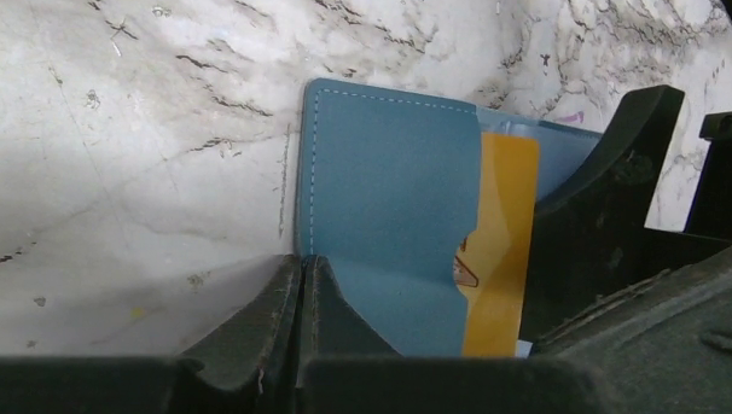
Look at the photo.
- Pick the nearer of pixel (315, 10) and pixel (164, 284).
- pixel (164, 284)
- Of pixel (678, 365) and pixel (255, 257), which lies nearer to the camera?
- pixel (678, 365)
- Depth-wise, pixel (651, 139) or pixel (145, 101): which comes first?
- pixel (145, 101)
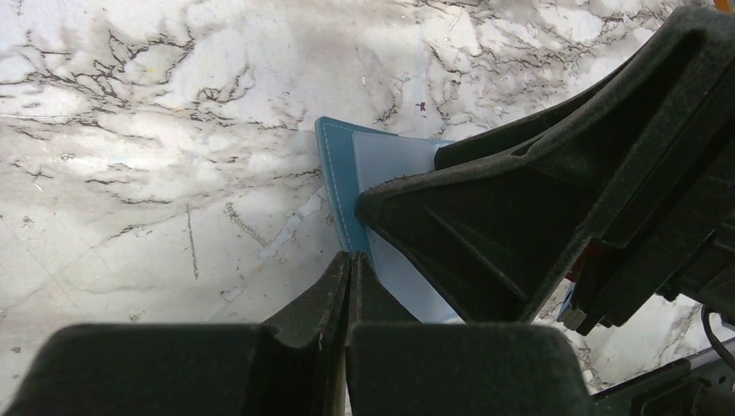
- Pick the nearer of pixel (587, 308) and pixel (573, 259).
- pixel (573, 259)
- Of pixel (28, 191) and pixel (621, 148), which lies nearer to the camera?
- pixel (621, 148)
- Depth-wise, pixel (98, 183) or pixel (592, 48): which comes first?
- pixel (98, 183)
